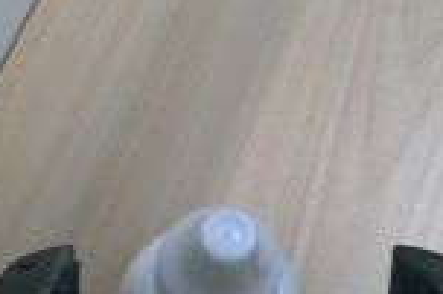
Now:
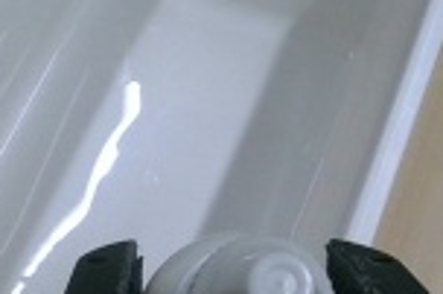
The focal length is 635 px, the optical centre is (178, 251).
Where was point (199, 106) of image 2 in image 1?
out of view
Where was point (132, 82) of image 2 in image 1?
out of view
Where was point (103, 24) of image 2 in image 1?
out of view
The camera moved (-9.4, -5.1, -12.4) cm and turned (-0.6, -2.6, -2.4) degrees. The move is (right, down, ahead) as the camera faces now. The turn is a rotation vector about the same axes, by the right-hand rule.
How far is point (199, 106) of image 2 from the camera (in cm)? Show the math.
In image 1: out of view, so can't triangulate
Depth by eye: about 32.3 cm
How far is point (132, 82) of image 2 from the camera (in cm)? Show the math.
In image 1: out of view, so can't triangulate
Depth by eye: about 32.8 cm
